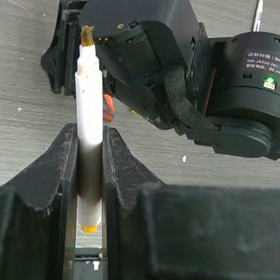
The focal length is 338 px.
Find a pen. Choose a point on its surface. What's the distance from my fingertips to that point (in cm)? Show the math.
Where the fingertips would meet: pixel (87, 132), depth ≈ 14.9 cm
Pen: pixel (87, 89), depth ≈ 11.3 cm
Ahead = object depth - fingertip depth = 11.3 - 14.9 = -3.6 cm
Right of the fingertips ≈ 0.1 cm
Down from the fingertips ≈ -1.9 cm
Distance = √(ahead² + right² + down²) = √((-3.6)² + 0.1² + (-1.9)²) = 4.1 cm
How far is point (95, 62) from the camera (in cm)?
11.1
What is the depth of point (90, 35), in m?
0.111
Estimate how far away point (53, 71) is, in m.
0.393
